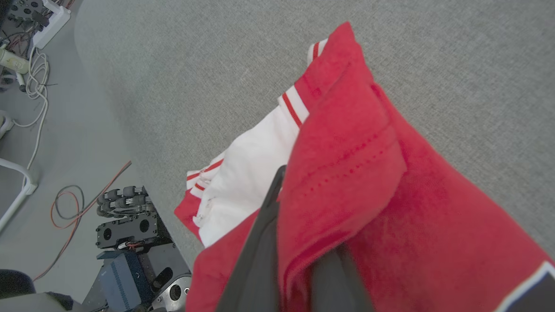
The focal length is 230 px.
At what distance from the camera does the surface at [223, 28] appear?
[a] 13.5 cm [b] 22.5 cm
-> [b]
At what distance from the camera does the surface at [470, 106] appear?
[a] 6.9 cm [b] 13.4 cm [c] 26.0 cm [d] 50.6 cm
-> [b]
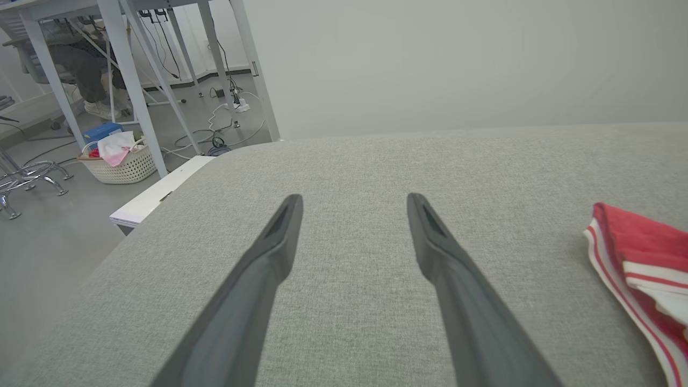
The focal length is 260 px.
At what distance from the camera does the surface at [241, 98] appear?
[a] 211.2 cm [b] 327.1 cm [c] 136.3 cm [d] 88.0 cm
-> [a]
At what distance from the camera does the wicker basket at [124, 166] appear?
[a] 194.9 cm [b] 112.5 cm [c] 65.0 cm
-> [b]
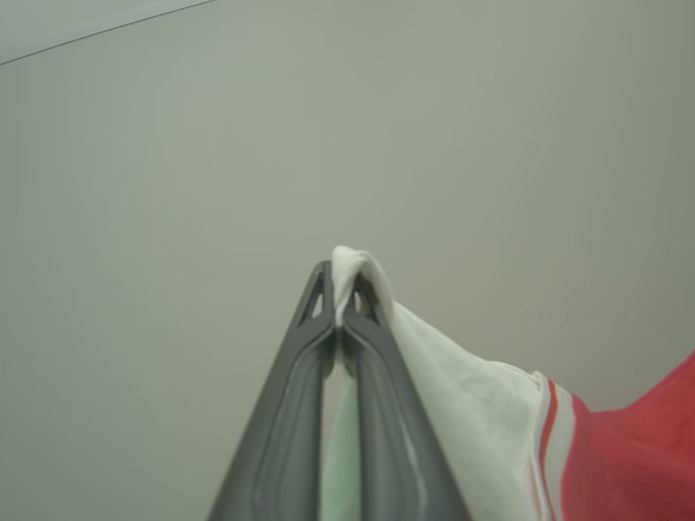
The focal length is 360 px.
At what distance from the camera does the pale table at [78, 254] appear?
[a] 139.7 cm [b] 35.4 cm [c] 70.3 cm [d] 17.8 cm
-> [b]
At what distance from the camera does the surface at [616, 72] appear?
[a] 170.3 cm [b] 87.1 cm [c] 332.9 cm [d] 44.5 cm
-> [d]
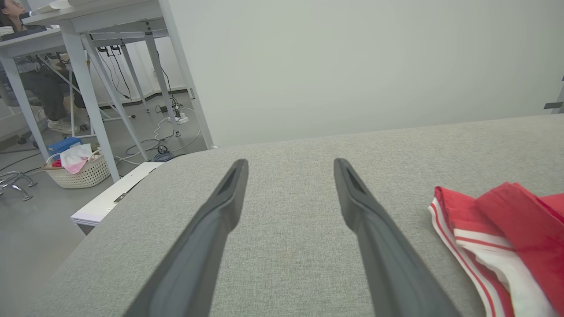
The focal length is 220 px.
At what distance from the camera does the basket at [79, 170] appear?
[a] 69.3 cm [b] 258.6 cm [c] 107.5 cm [d] 166.7 cm
-> [c]
At what distance from the camera does the surface at [312, 182] appear?
[a] 70.6 cm [b] 33.1 cm
-> [b]
